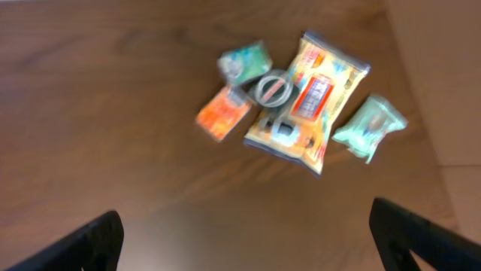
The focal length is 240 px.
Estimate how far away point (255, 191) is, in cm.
40.1
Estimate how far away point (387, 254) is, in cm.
8.5
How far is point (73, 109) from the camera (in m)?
0.359
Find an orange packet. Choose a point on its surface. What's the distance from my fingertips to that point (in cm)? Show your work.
Where the fingertips would meet: pixel (237, 224), depth: about 9.5 cm
Orange packet: pixel (226, 109), depth: about 38.4 cm
Forward = object depth - fingertip depth = 38.4 - 9.5 = 28.9 cm
Right of the fingertips: about -1.8 cm
Down from the fingertips: about -7.4 cm
Total distance = sqrt(forward^2 + right^2 + down^2) = sqrt(28.9^2 + (-1.8)^2 + (-7.4)^2) = 29.9 cm
